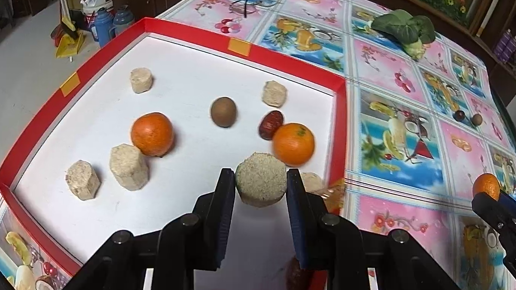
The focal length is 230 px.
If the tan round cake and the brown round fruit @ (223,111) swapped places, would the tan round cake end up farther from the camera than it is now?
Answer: yes
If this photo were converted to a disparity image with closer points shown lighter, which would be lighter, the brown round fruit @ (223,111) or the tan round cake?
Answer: the tan round cake
